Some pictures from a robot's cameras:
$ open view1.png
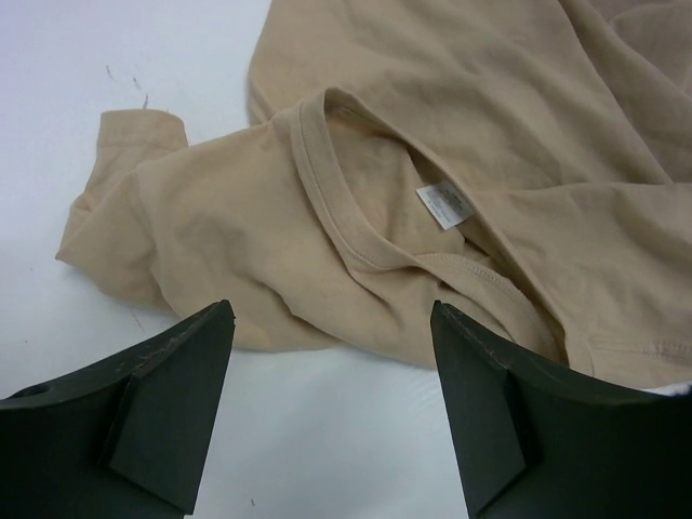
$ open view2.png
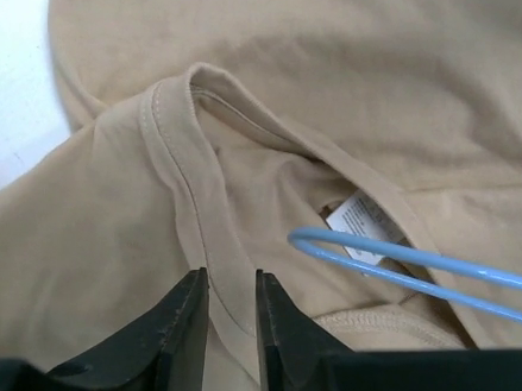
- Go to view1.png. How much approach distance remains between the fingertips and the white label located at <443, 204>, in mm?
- 116mm.
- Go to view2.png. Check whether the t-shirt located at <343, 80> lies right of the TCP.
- Yes.
